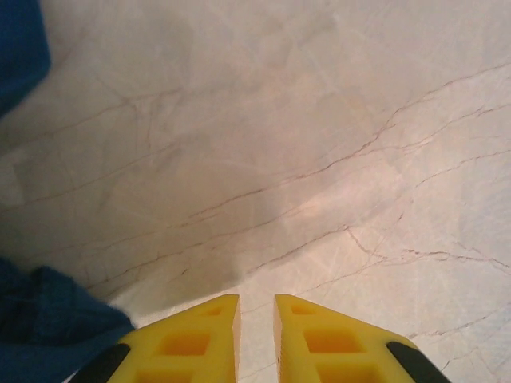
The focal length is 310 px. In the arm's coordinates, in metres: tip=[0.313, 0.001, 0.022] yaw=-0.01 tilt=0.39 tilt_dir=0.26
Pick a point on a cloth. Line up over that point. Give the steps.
Cloth: pixel (56, 327)
Where the gripper would land: (243, 288)
Gap right in the image: about -0.051 m
Gap up in the image: about 0.008 m, after correcting for the viewing angle (in raw pixels, the point is below the landing spot)
Image right, in the arm's axes = (cos(yaw), sin(yaw)) = (cos(-0.01), sin(-0.01)) = (1.000, -0.010)
Image up, in the arm's axes = (-sin(yaw), cos(yaw)) = (0.010, 1.000)
Move = gap right * image right + gap up * image up = -0.051 * (1.000, -0.010) + 0.008 * (0.010, 1.000) = (-0.051, 0.009) m
Target = tip + move = (0.313, 0.001) + (-0.051, 0.009) = (0.262, 0.010) m
Distance to move = sqrt((-0.051)^2 + 0.009^2) = 0.052 m
Already lined up (within 0.02 m)? 0.052 >= 0.02, so no
